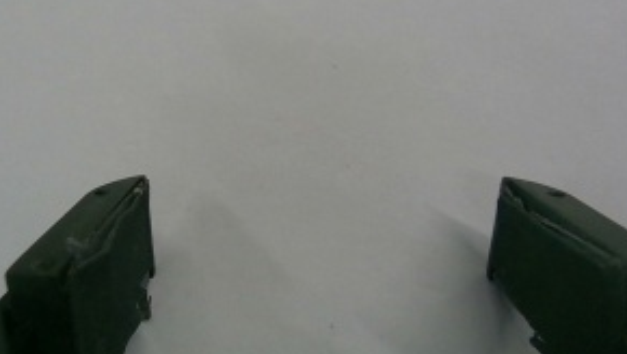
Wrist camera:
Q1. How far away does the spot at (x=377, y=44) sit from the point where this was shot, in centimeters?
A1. 14.0 centimeters

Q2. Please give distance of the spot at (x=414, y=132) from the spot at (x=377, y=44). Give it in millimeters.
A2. 32 millimeters

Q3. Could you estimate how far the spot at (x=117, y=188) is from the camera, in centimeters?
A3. 7.9 centimeters

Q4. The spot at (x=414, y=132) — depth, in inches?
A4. 5.0 inches

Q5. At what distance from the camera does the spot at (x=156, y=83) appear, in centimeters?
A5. 12.8 centimeters

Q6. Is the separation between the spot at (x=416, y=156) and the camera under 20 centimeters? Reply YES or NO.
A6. YES

